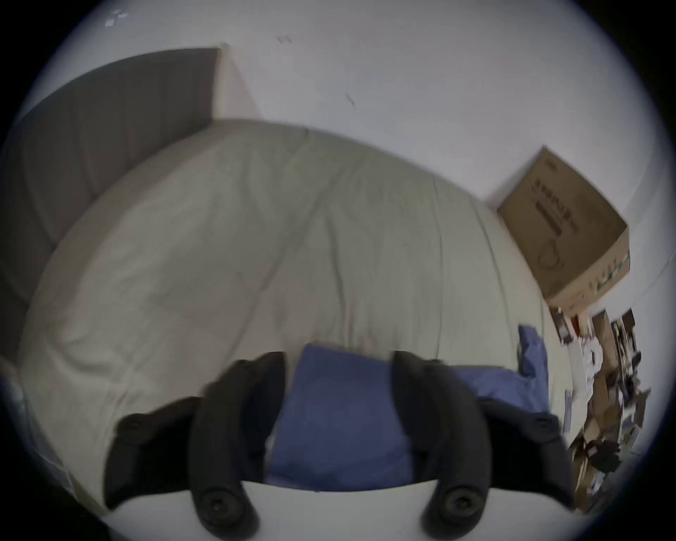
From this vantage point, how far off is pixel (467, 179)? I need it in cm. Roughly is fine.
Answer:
78 centimeters
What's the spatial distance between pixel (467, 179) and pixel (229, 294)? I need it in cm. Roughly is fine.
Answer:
106 centimeters
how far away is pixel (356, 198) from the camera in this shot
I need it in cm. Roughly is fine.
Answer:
44 centimeters
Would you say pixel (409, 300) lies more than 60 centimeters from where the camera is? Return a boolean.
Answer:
False
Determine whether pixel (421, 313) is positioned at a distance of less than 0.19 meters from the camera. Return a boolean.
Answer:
False
